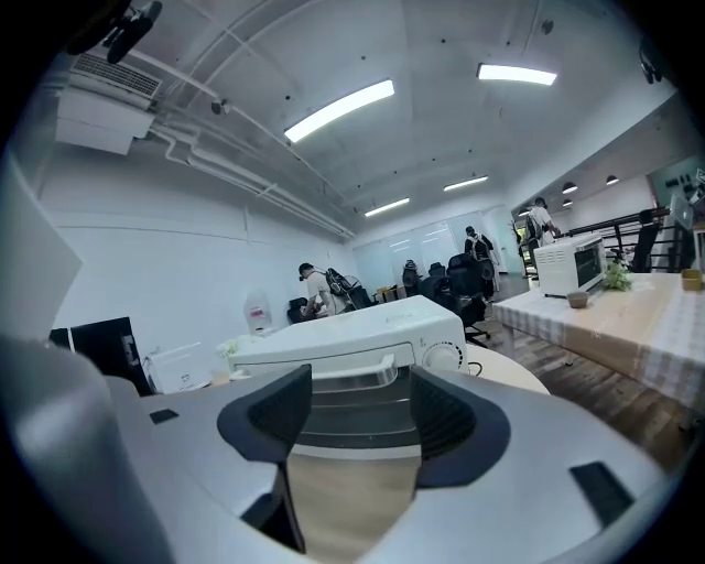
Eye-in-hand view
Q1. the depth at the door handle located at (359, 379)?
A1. Approximately 172mm.

